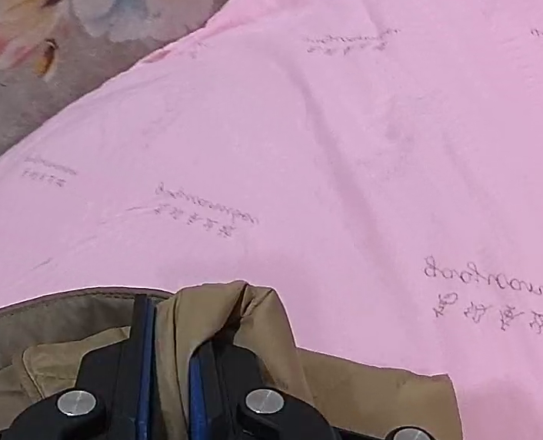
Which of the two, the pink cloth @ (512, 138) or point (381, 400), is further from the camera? The pink cloth @ (512, 138) lies farther out.
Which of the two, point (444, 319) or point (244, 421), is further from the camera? Point (444, 319) lies farther out.
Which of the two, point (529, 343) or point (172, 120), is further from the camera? Point (172, 120) lies farther out.
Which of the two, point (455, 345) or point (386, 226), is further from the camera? Point (386, 226) lies farther out.
